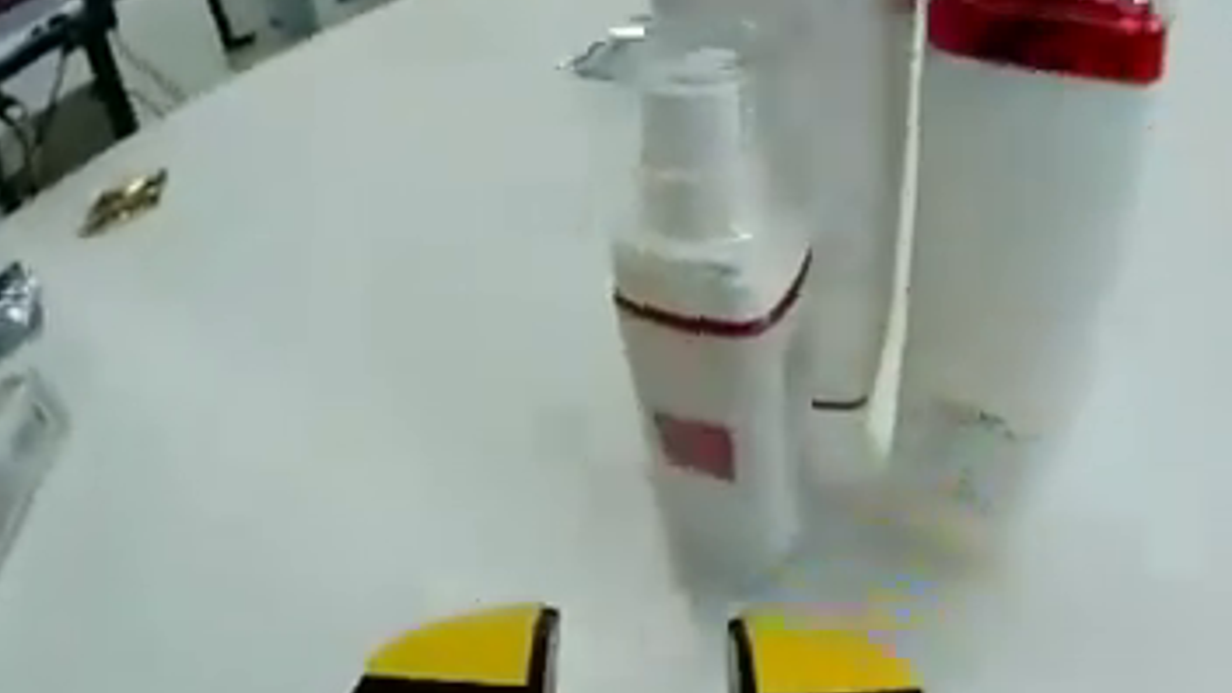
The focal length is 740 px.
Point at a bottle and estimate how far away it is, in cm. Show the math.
Pixel: (708, 264)
Edge pixels: (621, 320), (796, 320)
Apparent size = 796 − 621 = 175 px
True size ≈ 2.8 cm
Distance = focal length × true size / apparent size = 740 × 2.8 / 175 = 11.8 cm
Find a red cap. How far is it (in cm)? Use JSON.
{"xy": [1090, 26], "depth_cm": 8.1}
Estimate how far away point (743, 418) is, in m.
0.120
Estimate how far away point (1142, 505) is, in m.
0.155
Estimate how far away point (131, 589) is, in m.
0.170
